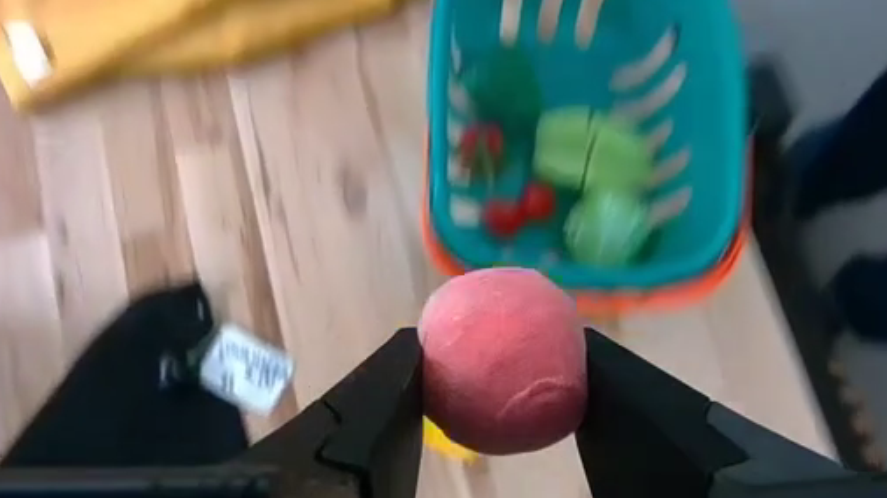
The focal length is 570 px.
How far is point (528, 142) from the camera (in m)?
0.373
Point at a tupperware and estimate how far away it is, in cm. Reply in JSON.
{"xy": [470, 167], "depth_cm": 36.8}
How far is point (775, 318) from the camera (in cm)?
37.5
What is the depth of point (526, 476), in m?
0.348
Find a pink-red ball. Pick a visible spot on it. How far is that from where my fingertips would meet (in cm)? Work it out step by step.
Where the fingertips would meet: pixel (506, 358), depth ≈ 11.0 cm
Pink-red ball: pixel (503, 351), depth ≈ 9.4 cm
Ahead = object depth - fingertip depth = 9.4 - 11.0 = -1.6 cm
Right of the fingertips ≈ -0.2 cm
Down from the fingertips ≈ -0.4 cm
Straight-line distance = √(ahead² + right² + down²) = √((-1.6)² + (-0.2)² + (-0.4)²) = 1.7 cm
